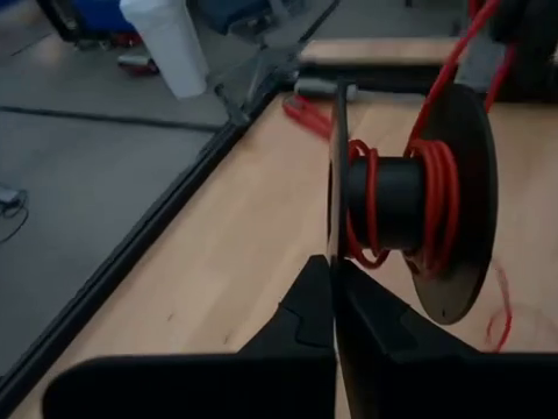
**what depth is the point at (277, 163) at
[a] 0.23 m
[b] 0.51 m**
b

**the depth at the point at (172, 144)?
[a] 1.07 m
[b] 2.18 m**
b

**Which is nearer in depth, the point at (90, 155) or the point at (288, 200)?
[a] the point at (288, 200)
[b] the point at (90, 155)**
a

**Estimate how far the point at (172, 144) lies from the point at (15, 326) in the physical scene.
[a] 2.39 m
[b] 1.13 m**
b

